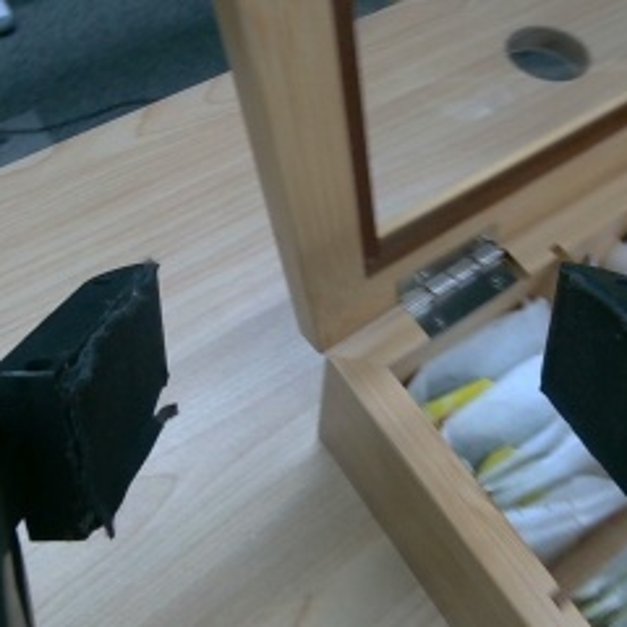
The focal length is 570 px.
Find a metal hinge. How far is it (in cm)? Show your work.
Location: (471, 275)
Opposite edges: (443, 260), (472, 309)
Apparent size = sqrt((472 - 443)^2 + (309 - 260)^2) = 57 px
Actual size ≈ 1.7 cm
Depth = focal length * actual size / apparent size = 570 * 1.7 / 57 = 17.0 cm
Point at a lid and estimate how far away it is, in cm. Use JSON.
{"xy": [448, 113], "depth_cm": 30.8}
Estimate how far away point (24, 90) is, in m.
1.238
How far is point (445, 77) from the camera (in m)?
0.321
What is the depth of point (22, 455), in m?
0.073
